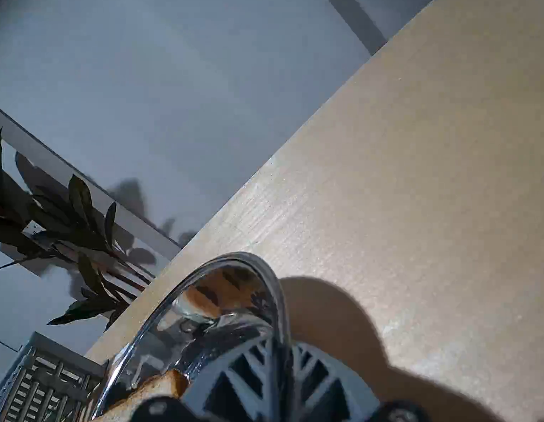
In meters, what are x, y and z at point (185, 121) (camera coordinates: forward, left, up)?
(1.611, 0.400, 0.416)

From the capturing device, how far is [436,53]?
0.26m

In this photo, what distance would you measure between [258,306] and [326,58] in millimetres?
1434

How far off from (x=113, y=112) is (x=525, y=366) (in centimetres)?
173.7

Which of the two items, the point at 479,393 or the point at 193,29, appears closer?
the point at 479,393

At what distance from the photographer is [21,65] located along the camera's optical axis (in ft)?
4.64

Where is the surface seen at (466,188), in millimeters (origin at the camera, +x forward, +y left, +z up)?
(154, -90, 11)

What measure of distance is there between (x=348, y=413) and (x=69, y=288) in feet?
6.29

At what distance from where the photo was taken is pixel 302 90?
146.5cm

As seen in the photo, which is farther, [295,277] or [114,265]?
[114,265]

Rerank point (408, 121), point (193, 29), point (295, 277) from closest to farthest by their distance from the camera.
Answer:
point (295, 277)
point (408, 121)
point (193, 29)

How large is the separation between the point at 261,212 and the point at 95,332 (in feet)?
6.84

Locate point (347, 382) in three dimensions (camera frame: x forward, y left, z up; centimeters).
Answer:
(8.1, -1.9, -4.3)

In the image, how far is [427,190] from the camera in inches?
6.81

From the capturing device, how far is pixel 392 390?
0.384 feet

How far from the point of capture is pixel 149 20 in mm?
1428

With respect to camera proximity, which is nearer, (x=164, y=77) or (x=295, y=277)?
(x=295, y=277)

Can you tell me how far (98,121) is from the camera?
1.56 m

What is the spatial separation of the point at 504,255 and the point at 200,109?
1.61 meters

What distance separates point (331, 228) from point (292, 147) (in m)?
0.17

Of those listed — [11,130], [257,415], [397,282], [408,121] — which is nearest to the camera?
[257,415]

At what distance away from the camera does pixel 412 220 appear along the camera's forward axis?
167 millimetres

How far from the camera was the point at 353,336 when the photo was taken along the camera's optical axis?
14.7 cm
